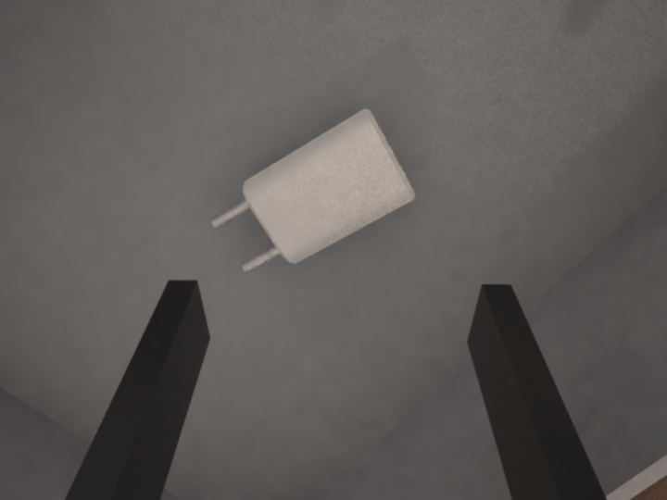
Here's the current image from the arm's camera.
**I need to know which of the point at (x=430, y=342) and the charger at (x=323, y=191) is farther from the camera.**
point at (x=430, y=342)

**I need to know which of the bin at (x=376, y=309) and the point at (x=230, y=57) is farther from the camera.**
bin at (x=376, y=309)

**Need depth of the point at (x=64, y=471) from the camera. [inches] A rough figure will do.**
8

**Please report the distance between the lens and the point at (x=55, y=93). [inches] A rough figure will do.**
6

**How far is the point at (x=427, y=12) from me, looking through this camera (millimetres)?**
142

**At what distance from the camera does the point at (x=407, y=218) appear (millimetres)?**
164

